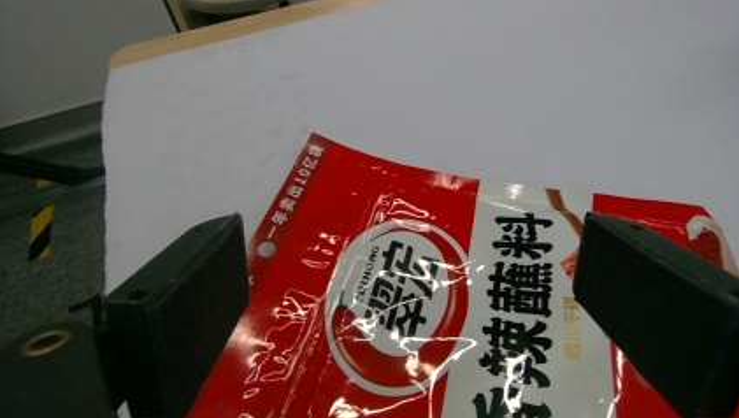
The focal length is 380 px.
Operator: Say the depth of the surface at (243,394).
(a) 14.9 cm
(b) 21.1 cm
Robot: a
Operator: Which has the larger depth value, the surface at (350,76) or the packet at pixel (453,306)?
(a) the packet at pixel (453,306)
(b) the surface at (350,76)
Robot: b
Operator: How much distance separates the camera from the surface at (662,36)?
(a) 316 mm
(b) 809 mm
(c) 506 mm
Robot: a
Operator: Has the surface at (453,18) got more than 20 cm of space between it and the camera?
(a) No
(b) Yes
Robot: b
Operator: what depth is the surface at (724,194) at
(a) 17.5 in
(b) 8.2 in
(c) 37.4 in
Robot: b
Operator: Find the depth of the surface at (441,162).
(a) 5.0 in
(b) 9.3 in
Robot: b
